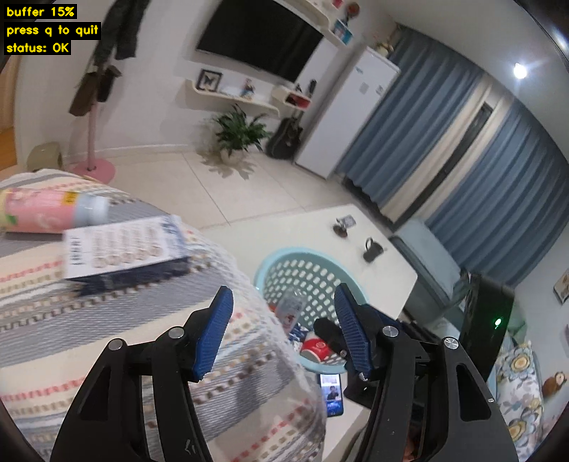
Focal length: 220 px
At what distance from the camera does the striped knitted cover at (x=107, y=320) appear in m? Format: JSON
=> {"value_m": 0.14}
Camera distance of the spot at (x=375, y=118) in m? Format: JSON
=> {"value_m": 2.26}
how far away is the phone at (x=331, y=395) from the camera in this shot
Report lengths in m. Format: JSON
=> {"value_m": 0.47}
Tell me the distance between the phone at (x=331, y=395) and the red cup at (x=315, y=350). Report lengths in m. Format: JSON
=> {"value_m": 0.19}
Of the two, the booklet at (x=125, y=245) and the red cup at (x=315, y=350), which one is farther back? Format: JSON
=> {"value": "red cup"}
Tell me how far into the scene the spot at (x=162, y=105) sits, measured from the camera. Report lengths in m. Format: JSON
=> {"value_m": 1.24}
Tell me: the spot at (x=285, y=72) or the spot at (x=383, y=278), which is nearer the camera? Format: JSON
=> {"value": "spot at (x=383, y=278)"}
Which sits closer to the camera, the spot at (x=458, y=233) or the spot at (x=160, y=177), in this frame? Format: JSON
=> {"value": "spot at (x=160, y=177)"}
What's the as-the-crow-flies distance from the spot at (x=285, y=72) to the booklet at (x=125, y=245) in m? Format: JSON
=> {"value_m": 2.11}
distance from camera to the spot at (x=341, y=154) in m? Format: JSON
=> {"value_m": 2.40}
